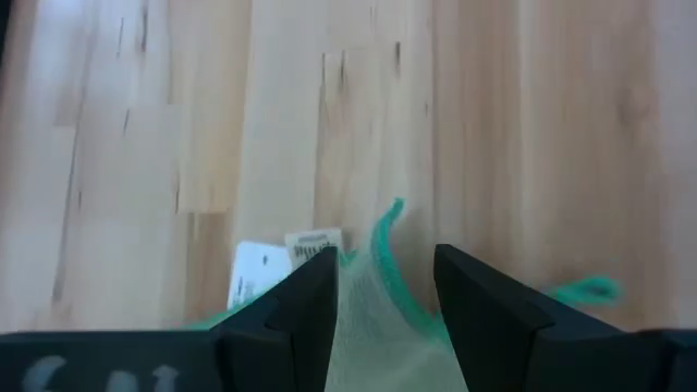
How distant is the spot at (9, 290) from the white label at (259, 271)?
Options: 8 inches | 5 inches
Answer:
8 inches
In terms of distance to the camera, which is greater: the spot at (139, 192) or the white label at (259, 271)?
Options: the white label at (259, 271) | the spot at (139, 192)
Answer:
the spot at (139, 192)
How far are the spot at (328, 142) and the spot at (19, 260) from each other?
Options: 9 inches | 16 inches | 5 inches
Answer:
9 inches
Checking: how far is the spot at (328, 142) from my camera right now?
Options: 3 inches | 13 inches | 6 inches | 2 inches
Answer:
6 inches
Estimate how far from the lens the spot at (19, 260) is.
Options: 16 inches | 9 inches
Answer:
9 inches
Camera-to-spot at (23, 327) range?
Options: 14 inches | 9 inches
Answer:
9 inches
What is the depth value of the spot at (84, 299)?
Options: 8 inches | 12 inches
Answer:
8 inches
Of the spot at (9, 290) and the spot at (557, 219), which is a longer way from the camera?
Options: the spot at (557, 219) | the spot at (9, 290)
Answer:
the spot at (9, 290)
